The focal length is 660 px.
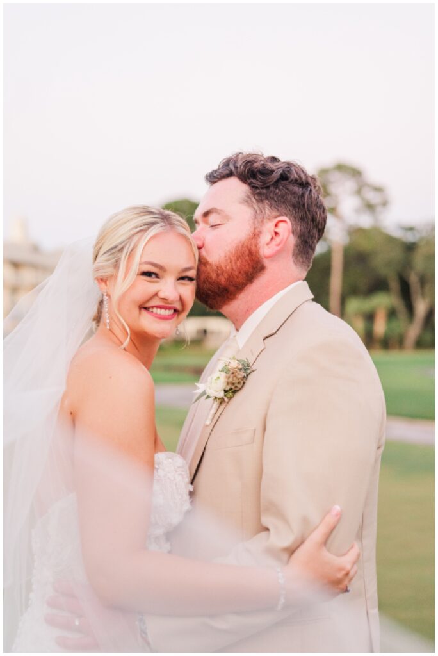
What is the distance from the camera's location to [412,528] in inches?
290

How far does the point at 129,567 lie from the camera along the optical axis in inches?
87.4

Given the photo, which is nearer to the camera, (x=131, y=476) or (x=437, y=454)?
(x=131, y=476)

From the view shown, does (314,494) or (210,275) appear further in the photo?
(210,275)

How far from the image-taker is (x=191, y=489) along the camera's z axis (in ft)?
8.36

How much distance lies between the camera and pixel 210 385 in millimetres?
2598

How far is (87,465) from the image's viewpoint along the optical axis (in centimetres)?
234

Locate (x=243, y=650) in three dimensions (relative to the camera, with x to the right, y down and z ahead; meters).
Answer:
(0.09, 1.16, 2.37)

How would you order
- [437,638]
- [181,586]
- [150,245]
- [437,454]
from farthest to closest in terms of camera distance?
1. [437,454]
2. [437,638]
3. [150,245]
4. [181,586]

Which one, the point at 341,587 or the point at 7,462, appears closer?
the point at 341,587

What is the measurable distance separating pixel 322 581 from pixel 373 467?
47 cm

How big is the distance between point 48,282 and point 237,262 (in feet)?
2.83

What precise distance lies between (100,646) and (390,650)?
1910 millimetres

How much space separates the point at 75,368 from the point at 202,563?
865 mm

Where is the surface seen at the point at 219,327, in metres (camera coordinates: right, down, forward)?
(0.02, -0.02, 44.22)

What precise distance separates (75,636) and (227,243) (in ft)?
5.61

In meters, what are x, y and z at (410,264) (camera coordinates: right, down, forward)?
(12.65, -4.17, 43.38)

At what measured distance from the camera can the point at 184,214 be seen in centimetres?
304

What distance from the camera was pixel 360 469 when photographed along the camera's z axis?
227cm

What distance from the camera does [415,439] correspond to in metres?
13.8

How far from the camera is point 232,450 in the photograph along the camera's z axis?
2420 mm

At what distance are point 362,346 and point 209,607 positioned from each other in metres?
1.09

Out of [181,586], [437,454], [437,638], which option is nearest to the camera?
[181,586]
